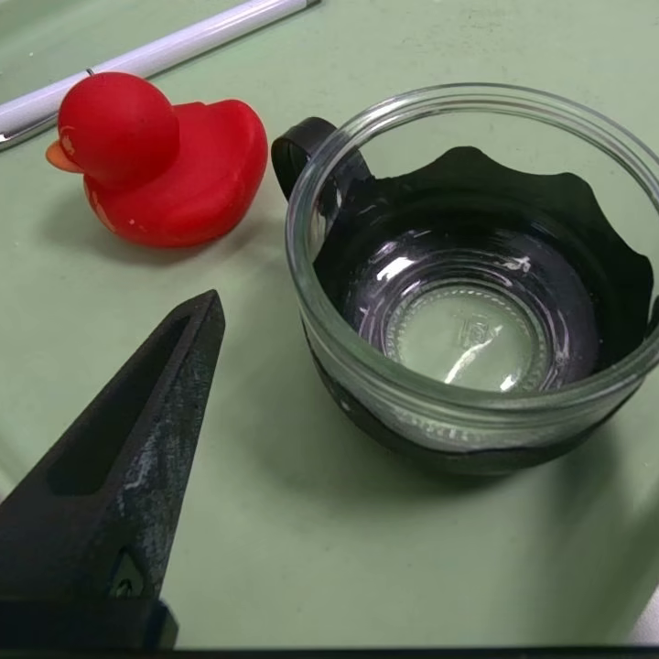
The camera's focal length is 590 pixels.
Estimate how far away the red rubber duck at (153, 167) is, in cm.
14.9
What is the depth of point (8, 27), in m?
0.210
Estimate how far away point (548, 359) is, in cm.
14.1
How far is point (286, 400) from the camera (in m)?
0.143
